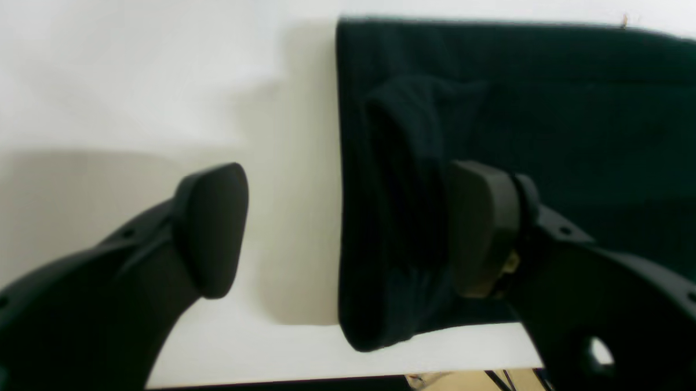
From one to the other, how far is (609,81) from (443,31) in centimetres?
7.4

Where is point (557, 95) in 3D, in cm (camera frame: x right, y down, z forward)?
(8.7, -4.2, 13.0)

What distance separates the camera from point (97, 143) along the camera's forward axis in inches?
5.23

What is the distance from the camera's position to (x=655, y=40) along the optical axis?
0.468 feet

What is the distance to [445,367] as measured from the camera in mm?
167

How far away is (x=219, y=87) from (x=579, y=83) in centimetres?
15.2

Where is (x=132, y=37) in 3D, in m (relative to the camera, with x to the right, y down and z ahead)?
(-0.088, -0.065, 0.131)

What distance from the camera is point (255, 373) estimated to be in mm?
156

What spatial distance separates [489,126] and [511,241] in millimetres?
71

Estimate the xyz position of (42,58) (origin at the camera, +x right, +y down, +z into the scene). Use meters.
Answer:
(-0.123, -0.055, 0.128)

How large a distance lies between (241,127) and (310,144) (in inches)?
1.23

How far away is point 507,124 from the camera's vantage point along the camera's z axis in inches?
5.15

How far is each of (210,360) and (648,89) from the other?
0.233 meters

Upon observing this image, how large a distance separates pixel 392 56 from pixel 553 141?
0.078 m

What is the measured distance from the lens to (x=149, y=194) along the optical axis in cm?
13.7

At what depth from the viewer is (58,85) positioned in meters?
0.129

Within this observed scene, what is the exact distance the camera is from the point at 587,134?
13.3 cm

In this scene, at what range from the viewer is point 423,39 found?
128 millimetres
